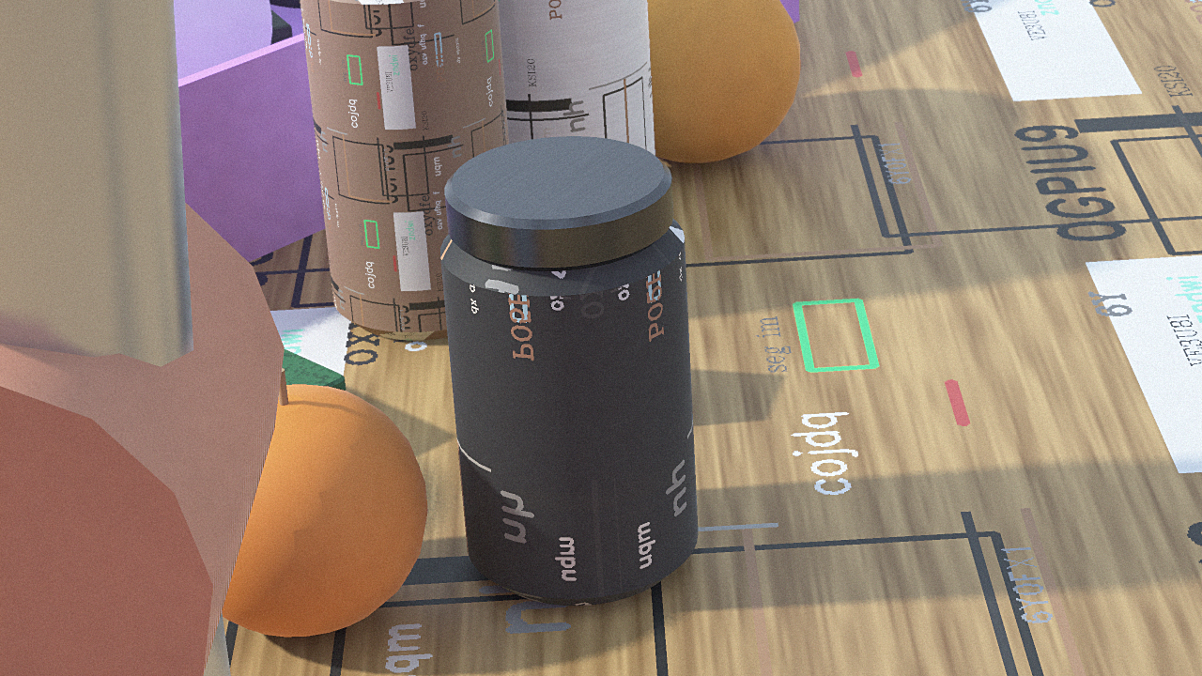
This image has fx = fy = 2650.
- Give an estimate of the overall length of the jar at column 570, row 368. Round it.
- 13 cm
- How wide must the gripper open to fit around the jar at column 570, row 368? Round it.
- 7 cm
- So how far away from us is the jar at column 570, row 368 in this picture? Round it.
- 71 cm
